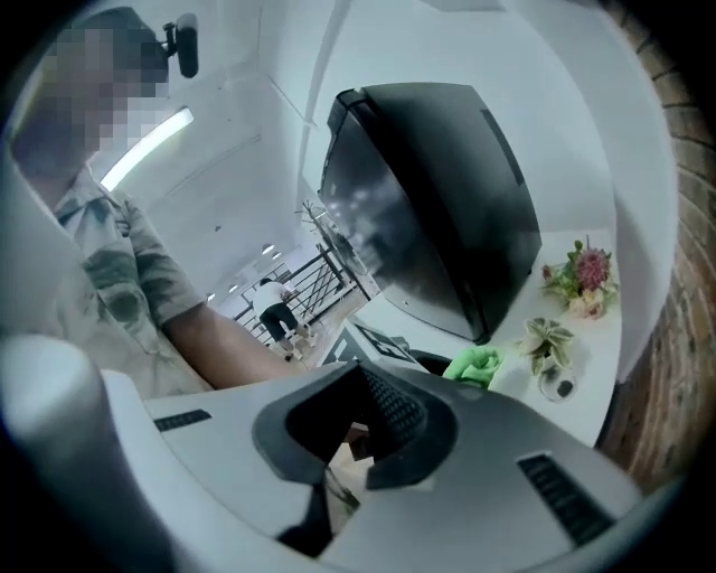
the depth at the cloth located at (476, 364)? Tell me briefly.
I'd say 19.4 centimetres.
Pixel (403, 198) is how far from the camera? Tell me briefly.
Close to 21.4 centimetres.
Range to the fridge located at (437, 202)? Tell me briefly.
Depth: 21.0 centimetres.
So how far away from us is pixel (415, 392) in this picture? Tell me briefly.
Roughly 6.6 centimetres.
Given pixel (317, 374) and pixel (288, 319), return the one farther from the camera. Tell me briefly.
That would be pixel (288, 319).
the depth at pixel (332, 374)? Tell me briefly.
Somewhere near 8.5 centimetres.
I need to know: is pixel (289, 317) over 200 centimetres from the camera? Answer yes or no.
Yes.
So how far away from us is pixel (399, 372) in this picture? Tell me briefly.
Estimated at 8.7 centimetres.
